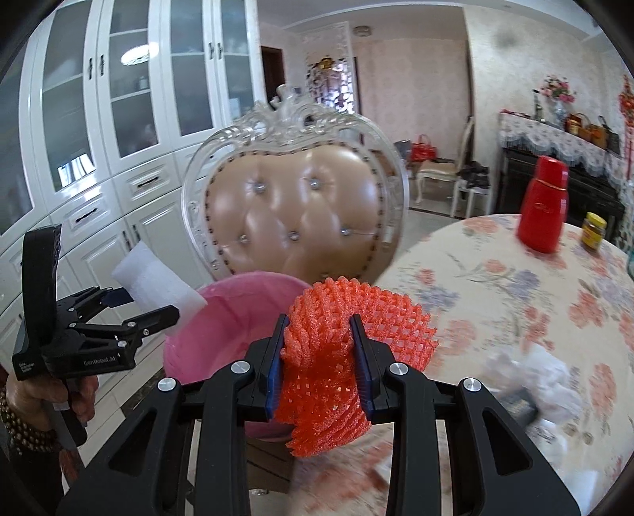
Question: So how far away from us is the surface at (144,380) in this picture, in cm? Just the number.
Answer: 101.1

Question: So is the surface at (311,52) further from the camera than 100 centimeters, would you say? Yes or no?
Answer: yes

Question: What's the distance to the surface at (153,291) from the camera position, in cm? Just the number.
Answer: 19.3

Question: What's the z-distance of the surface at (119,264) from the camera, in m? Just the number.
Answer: 0.191

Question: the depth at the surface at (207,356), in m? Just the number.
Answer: 0.375

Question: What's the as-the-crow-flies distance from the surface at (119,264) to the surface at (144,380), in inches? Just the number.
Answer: 52.2

